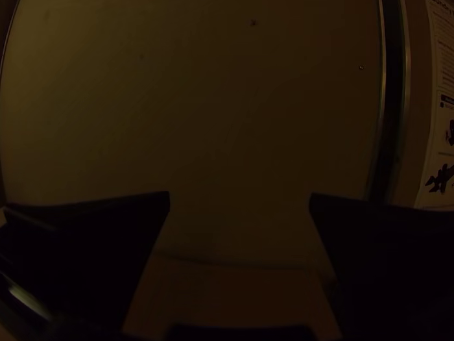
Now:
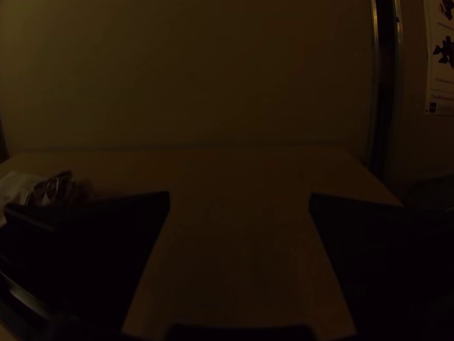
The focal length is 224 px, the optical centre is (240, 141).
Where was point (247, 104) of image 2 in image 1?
[237, 234]
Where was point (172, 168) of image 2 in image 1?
[166, 285]
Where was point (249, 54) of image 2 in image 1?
[245, 193]
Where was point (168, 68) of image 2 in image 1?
[168, 190]
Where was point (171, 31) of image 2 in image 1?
[174, 155]
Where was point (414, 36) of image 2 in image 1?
[410, 171]
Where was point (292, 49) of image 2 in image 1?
[287, 192]
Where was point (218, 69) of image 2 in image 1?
[214, 201]
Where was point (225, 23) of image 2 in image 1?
[227, 159]
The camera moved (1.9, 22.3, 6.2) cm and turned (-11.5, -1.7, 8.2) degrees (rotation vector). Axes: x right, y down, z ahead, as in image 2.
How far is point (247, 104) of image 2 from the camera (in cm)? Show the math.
Same point in image 1: (237, 234)
Lens distortion: too large to triangulate
Depth by eye ≈ 54.7 cm
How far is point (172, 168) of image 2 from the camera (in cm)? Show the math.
Same point in image 1: (166, 285)
Lens distortion: too large to triangulate
Depth by eye ≈ 45.2 cm
